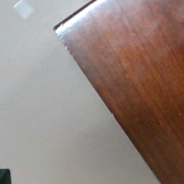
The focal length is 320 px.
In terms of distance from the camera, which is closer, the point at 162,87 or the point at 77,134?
the point at 162,87

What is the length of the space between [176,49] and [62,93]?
27.2 cm

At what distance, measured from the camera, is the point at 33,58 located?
549 millimetres

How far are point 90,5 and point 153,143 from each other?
16.4 centimetres

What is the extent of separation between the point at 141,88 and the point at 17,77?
0.934ft

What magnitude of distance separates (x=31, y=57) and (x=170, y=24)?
0.291m

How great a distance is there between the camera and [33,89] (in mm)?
560

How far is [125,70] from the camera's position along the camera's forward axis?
33.7 centimetres

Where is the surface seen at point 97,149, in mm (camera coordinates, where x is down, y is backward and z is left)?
(101, -570, -11)

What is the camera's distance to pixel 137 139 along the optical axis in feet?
1.151

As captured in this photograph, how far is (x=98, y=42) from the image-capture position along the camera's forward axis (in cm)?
33.4

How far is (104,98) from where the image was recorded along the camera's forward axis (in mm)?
345

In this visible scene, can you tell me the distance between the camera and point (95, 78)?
0.342 metres

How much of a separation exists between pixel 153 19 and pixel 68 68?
0.815 feet

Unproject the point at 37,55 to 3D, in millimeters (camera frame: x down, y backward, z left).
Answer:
(-62, -547, 92)

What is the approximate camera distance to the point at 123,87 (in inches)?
13.40

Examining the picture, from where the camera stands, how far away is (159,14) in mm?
322

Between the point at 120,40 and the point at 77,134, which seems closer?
the point at 120,40

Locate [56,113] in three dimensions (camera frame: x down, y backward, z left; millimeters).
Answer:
(37, -565, 61)

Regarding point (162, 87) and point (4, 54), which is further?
point (4, 54)

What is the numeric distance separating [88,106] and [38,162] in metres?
0.138
